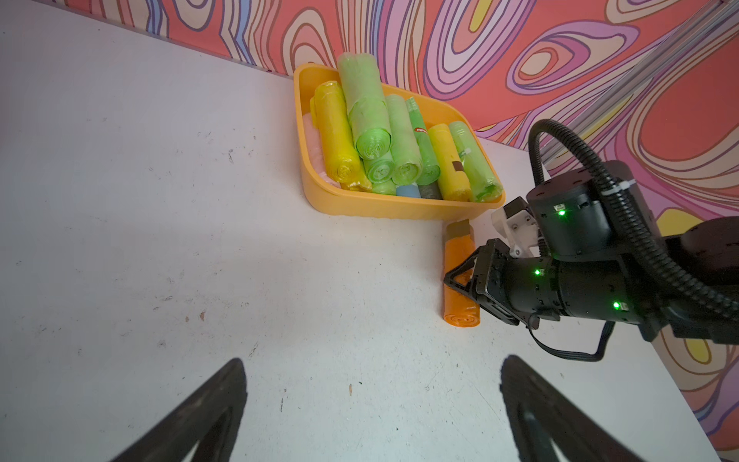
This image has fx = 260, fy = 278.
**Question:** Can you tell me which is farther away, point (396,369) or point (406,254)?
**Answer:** point (406,254)

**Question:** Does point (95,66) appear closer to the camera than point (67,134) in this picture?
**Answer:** No

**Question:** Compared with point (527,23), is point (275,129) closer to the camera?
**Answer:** Yes

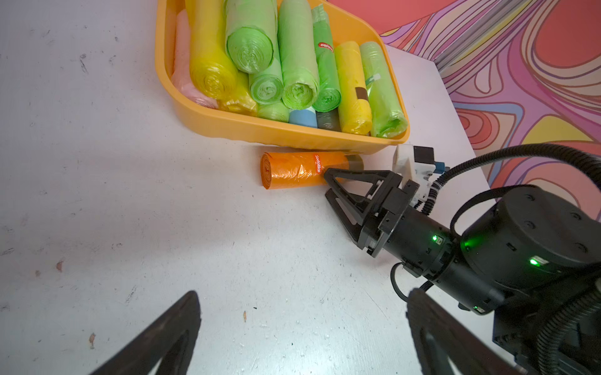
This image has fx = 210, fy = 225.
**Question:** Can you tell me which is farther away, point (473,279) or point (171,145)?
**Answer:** point (171,145)

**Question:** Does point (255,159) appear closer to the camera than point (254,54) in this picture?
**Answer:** No

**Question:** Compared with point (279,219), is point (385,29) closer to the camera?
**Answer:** No

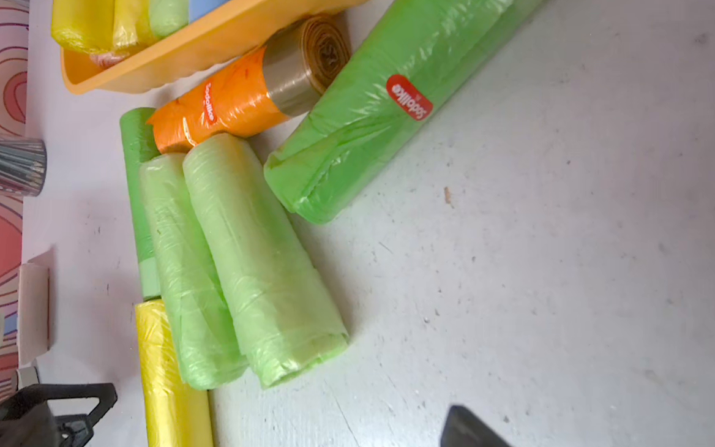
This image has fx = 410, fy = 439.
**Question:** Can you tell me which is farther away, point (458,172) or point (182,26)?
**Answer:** point (182,26)

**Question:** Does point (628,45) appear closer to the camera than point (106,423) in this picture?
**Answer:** Yes

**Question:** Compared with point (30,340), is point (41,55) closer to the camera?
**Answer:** No

